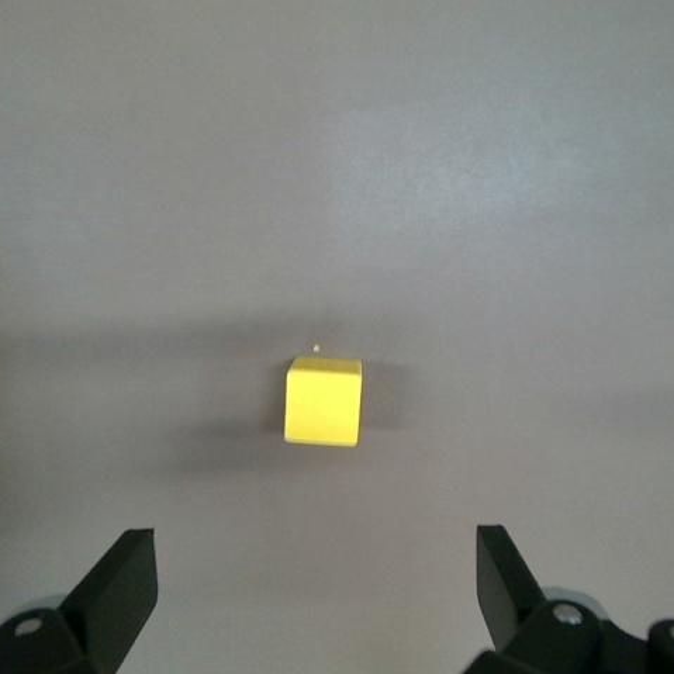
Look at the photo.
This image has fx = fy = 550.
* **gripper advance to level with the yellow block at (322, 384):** 188 millimeters
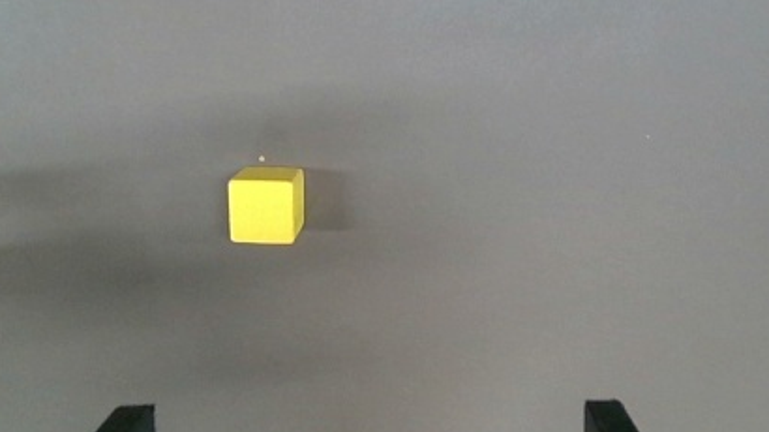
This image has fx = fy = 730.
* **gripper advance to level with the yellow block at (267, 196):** 377 millimeters
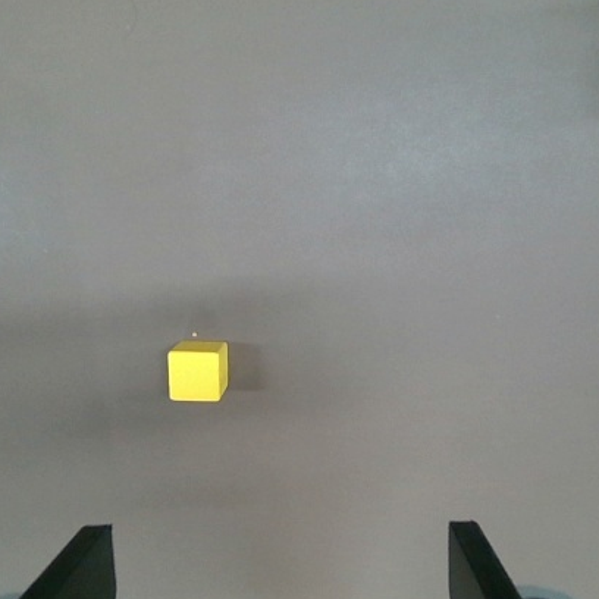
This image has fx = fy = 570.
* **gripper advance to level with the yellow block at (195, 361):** 374 millimeters
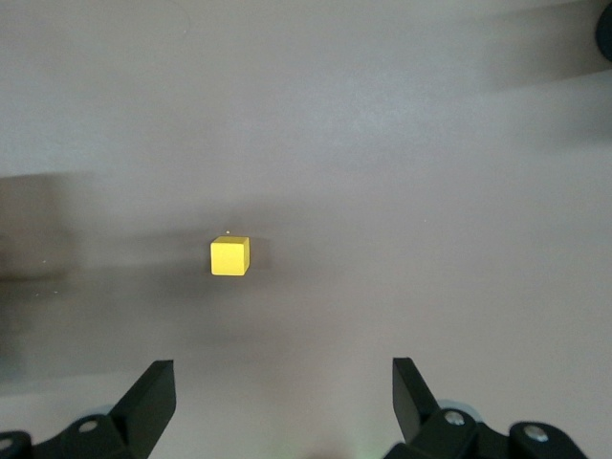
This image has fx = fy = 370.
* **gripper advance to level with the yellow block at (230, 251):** 376 millimeters
